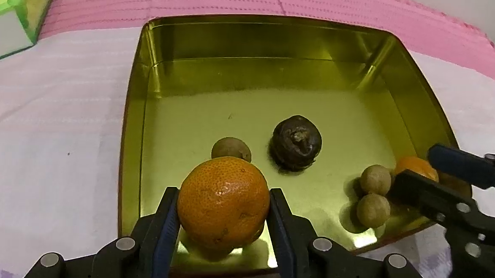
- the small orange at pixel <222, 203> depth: 0.10 metres
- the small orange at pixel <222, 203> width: 0.04 metres
